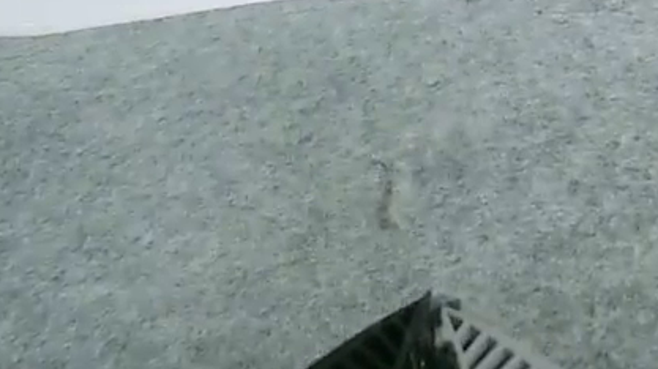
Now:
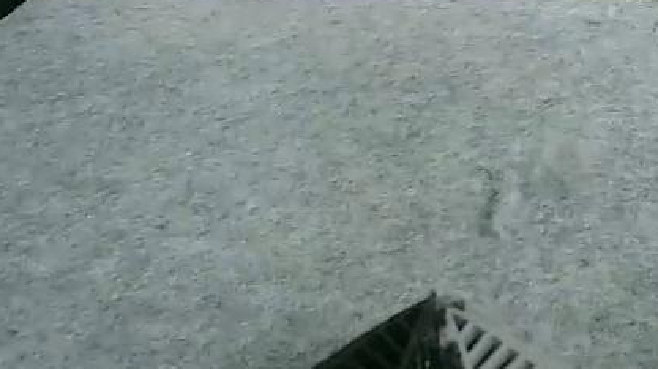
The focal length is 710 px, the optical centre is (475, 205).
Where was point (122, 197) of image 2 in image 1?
[12, 255]
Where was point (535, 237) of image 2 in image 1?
[434, 221]
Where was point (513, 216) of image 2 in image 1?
[411, 204]
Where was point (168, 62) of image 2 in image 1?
[45, 108]
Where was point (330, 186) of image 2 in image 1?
[226, 207]
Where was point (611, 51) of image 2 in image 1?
[493, 25]
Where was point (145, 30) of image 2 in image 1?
[19, 79]
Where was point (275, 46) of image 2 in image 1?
[155, 73]
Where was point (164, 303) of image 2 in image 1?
[67, 355]
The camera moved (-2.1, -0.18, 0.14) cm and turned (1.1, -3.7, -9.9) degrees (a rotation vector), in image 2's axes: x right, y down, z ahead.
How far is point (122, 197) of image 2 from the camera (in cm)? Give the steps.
Match in image 1: (12, 255)
Lens distortion: small
With the camera's turn undone = (12, 255) rotated by (-1.1, 3.7, 9.9) degrees = (72, 193)
Disparity in x = 72 - 122 = -50 px
Pixels from centre = 72 - 475 = -403 px
Depth = (focal length * move right - pixels from centre * move ahead) / disparity = (710 * (-2.1) - (-403) * 0.14) / (-50) = (-1491 - (-56.42)) / (-50) = -1434.58 / (-50) = 28.7 cm
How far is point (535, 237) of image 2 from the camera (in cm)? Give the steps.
Match in image 1: (434, 221)
Lens distortion: small
With the camera's turn undone = (434, 221) rotated by (-1.1, 3.7, 9.9) degrees = (476, 231)
Disparity in x = 476 - 535 = -59 px
Pixels from centre = 476 - 475 = 1 px
Depth = (focal length * move right - pixels from centre * move ahead) / disparity = (710 * (-2.1) - 1 * 0.14) / (-59) = (-1491 - 0.14) / (-59) = -1491.14 / (-59) = 25.3 cm
